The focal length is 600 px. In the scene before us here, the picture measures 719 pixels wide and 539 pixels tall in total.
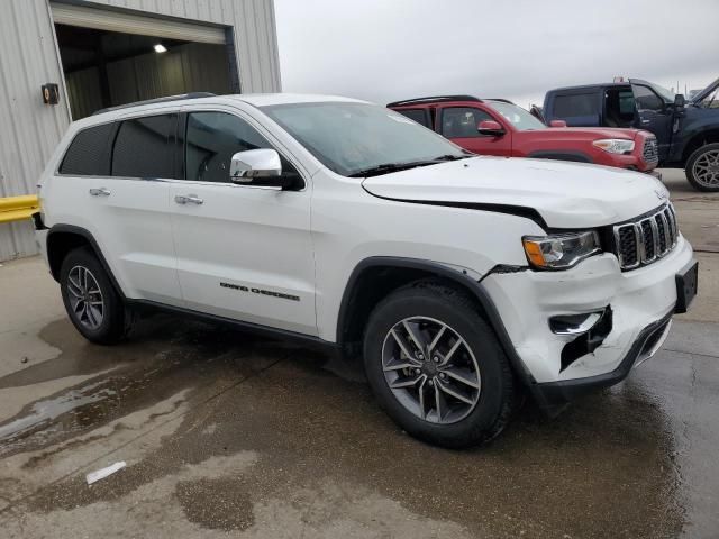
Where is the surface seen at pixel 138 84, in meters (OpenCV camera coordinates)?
(-6.23, -5.22, 17.08)

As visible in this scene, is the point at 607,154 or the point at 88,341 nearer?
the point at 88,341

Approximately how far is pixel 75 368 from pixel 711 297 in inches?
201

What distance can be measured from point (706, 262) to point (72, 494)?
5.93 m

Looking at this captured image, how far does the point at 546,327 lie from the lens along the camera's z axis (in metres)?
2.57

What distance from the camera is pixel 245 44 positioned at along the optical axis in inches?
460

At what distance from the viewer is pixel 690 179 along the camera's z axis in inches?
429

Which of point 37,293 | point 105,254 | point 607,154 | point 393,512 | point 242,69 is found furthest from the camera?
point 242,69

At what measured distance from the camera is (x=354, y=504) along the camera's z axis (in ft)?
8.63

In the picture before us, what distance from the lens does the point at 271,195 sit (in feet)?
11.1

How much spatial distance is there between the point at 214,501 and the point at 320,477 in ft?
1.62

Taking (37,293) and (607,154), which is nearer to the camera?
(37,293)

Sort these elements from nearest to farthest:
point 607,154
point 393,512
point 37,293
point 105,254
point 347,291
point 393,512 → point 347,291 → point 105,254 → point 37,293 → point 607,154

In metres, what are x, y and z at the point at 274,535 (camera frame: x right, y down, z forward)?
(-0.35, 1.08, 2.46)

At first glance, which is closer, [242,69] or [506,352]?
[506,352]

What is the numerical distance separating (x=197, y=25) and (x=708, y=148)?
30.6ft

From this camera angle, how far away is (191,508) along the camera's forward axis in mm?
2666

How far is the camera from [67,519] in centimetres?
264

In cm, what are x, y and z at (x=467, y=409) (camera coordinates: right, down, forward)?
(52, 67, 290)

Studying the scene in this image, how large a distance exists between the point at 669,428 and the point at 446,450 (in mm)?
1167

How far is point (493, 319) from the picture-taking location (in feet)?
8.69

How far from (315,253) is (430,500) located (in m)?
1.37

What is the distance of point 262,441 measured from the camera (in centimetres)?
323
